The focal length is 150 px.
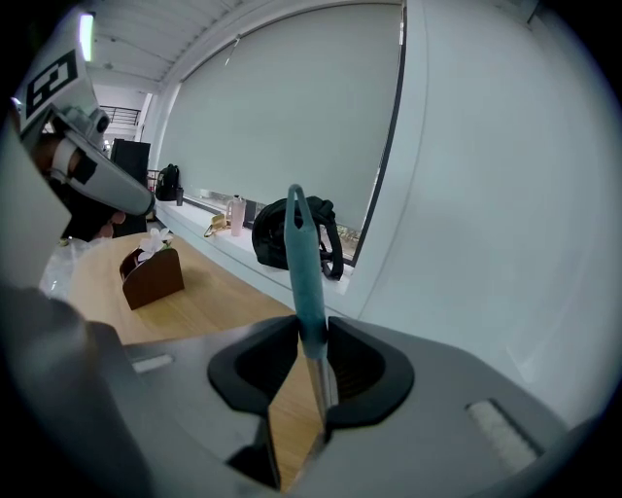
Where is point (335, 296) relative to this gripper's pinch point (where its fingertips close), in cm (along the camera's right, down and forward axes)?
(10.1, 15.7, 50.2)

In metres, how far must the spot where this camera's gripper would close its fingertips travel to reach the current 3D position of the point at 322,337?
0.02

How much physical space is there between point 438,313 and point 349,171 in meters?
0.76

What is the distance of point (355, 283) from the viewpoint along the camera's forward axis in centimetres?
56.2

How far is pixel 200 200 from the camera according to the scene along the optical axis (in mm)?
1430

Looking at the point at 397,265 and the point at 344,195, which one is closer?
the point at 397,265

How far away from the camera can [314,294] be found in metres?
0.09

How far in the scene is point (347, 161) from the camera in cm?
67.6

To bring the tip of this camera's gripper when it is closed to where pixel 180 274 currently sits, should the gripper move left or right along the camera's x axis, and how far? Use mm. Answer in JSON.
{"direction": "left", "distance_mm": 338}

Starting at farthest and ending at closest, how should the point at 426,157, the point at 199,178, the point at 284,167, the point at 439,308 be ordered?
the point at 199,178
the point at 284,167
the point at 439,308
the point at 426,157

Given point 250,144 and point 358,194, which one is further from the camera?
point 250,144

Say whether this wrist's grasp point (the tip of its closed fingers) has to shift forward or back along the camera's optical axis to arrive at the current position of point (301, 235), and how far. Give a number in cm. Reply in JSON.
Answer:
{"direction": "back", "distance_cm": 1.8}

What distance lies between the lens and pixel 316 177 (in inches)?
29.67

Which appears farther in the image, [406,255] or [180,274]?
[406,255]

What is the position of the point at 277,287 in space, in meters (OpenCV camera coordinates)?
(-0.189, 0.210, 0.738)

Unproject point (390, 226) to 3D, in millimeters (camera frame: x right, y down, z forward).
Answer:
(260, -71, 466)

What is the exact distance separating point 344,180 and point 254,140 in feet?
2.31

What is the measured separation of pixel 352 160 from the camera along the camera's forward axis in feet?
2.18

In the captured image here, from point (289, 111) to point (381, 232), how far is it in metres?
0.90

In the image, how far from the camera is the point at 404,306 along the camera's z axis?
0.50 metres

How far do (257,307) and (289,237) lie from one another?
0.33 m

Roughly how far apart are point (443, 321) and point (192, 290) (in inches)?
34.89

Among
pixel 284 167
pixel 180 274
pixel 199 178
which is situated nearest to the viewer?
pixel 180 274

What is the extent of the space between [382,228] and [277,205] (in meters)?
0.41

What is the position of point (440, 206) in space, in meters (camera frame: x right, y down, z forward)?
(0.421, -0.134, 0.390)

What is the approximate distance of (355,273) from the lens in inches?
21.80

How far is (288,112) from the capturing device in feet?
2.33
